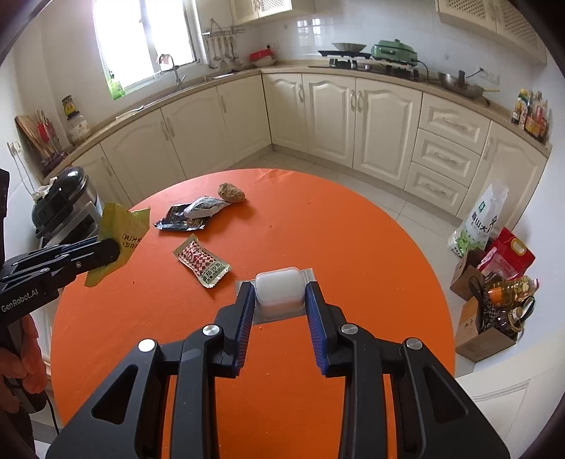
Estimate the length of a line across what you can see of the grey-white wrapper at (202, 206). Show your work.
Physical size ≈ 7.2 cm
Endpoints: (184, 209), (230, 203)
Apparent size = sqrt((230 - 184)^2 + (209 - 203)^2) = 46 px
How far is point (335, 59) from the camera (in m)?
1.152
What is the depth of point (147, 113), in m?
1.047
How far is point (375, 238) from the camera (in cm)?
25.8
